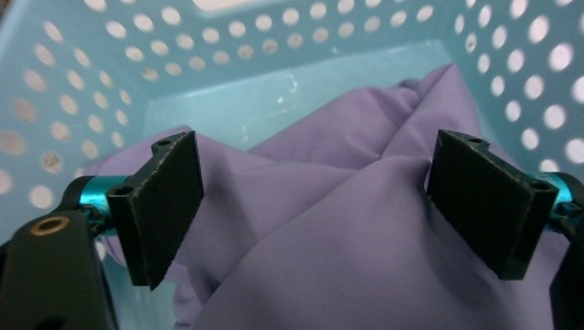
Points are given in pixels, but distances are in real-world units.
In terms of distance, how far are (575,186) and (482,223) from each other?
0.024 meters

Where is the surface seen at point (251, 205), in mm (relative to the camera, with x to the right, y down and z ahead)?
(-20, 20, 146)

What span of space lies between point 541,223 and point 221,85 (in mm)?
197

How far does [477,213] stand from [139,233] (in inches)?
3.58

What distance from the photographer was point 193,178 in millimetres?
102

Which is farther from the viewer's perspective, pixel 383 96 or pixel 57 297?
pixel 383 96

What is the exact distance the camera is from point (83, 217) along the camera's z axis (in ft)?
0.216

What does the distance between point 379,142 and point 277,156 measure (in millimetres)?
60

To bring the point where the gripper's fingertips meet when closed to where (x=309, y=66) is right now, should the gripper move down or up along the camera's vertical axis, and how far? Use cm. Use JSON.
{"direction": "up", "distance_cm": 7.7}

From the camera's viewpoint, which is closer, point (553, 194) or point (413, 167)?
point (553, 194)

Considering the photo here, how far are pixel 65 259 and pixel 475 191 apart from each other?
102mm

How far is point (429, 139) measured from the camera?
15.4cm

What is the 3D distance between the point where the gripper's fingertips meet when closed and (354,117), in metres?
0.078

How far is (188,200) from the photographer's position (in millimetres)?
97

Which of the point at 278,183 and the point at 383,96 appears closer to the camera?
the point at 278,183

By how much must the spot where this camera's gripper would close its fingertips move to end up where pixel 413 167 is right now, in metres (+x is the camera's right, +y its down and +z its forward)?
(0.049, -0.005, 0.030)

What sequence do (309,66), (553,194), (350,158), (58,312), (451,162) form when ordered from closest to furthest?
1. (58,312)
2. (553,194)
3. (451,162)
4. (350,158)
5. (309,66)

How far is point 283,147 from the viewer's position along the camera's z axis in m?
0.177

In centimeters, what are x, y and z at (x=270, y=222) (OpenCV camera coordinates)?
(-1.0, 2.7, 14.3)

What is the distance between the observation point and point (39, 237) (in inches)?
2.38

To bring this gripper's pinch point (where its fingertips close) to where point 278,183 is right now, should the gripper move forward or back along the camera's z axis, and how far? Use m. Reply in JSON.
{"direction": "forward", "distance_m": 0.041}

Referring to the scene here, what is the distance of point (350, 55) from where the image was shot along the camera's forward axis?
212mm

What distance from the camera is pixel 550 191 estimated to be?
68 millimetres

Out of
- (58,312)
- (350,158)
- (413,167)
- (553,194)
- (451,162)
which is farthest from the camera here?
(350,158)

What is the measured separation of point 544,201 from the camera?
0.226 ft

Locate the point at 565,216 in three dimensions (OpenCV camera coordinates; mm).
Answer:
(66, 12, 71)

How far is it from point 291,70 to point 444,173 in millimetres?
143
